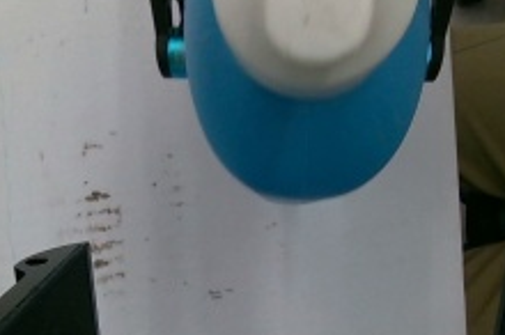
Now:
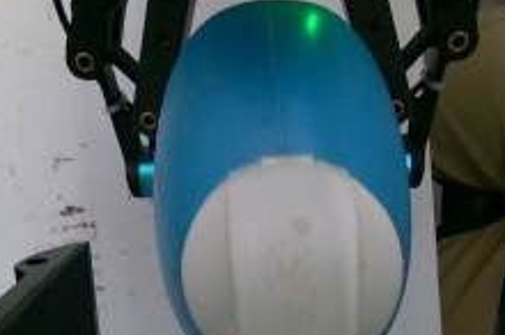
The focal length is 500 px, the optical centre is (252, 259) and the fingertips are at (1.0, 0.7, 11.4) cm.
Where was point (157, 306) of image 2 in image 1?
[178, 296]
